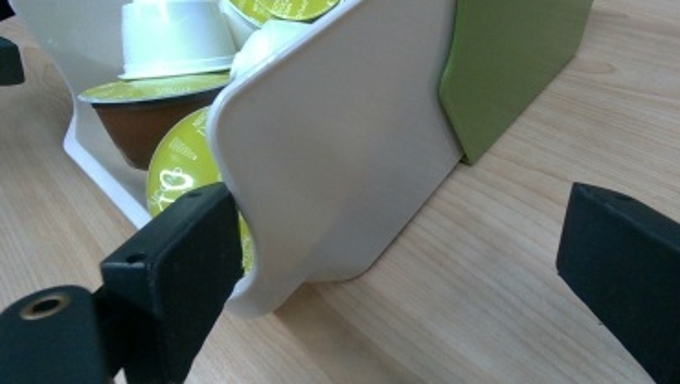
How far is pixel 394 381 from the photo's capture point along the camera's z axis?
0.145 metres

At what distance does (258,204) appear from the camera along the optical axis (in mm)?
88

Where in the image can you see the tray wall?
(339, 149)

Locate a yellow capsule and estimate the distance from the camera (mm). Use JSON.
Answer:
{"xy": [177, 173], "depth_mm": 104}

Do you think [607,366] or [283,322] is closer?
[607,366]

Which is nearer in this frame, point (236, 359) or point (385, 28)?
point (385, 28)

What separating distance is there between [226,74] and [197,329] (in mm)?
109

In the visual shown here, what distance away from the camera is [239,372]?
0.515ft

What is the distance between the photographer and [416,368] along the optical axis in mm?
146

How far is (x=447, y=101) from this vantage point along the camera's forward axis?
146mm

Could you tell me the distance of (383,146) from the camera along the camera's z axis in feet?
0.438

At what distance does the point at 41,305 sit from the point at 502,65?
16.9 cm

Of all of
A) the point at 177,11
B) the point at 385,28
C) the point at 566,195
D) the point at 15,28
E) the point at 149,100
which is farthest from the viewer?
the point at 15,28

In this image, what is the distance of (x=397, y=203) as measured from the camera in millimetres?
163

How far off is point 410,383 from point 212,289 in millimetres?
96

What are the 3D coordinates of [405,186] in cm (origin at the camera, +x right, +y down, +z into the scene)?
(2.7, -0.2, 16.1)

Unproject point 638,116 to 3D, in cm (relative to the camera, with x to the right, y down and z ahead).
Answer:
(15.9, -4.0, 20.2)

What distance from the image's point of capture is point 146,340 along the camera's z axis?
65 mm
